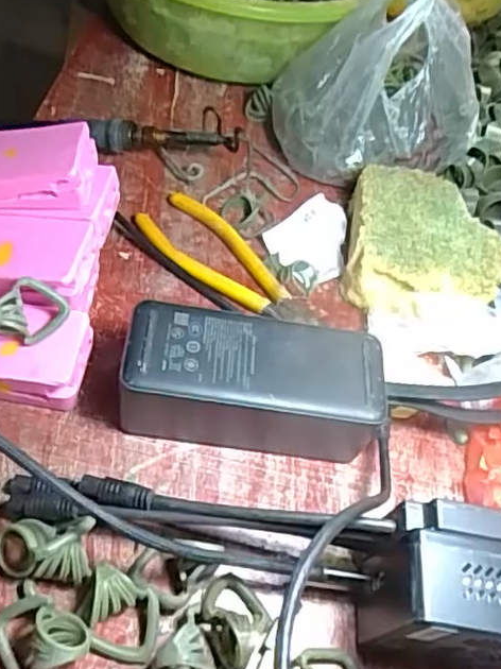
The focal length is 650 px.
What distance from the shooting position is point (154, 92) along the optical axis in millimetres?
508

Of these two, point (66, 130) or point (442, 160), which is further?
point (442, 160)

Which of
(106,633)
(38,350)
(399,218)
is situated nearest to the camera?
(106,633)

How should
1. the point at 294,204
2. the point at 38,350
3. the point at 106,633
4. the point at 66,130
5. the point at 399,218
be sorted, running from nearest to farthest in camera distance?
the point at 106,633
the point at 38,350
the point at 66,130
the point at 399,218
the point at 294,204

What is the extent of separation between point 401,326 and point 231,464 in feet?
0.448

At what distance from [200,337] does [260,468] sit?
0.259ft

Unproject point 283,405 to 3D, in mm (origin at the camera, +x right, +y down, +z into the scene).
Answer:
(16, 34, 313)

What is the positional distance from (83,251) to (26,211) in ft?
0.143

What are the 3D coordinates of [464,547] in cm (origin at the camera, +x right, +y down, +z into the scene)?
(8.4, 8.3, 25.9)

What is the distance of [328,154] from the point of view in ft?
1.501

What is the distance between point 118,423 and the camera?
1.122 feet

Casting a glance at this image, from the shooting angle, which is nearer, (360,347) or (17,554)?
(17,554)

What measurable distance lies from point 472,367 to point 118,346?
0.687ft

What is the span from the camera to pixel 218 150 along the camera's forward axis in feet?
1.564

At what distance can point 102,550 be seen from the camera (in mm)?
307

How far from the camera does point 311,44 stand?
0.483 meters

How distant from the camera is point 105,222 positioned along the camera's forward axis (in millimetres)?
373

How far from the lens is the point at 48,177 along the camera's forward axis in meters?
0.342

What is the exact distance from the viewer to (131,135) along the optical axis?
1.430ft

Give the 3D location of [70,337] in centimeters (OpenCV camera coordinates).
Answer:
(-9.3, 0.1, 33.2)

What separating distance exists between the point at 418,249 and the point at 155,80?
0.266 m

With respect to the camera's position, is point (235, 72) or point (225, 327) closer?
point (225, 327)

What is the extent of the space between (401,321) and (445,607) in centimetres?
18.7
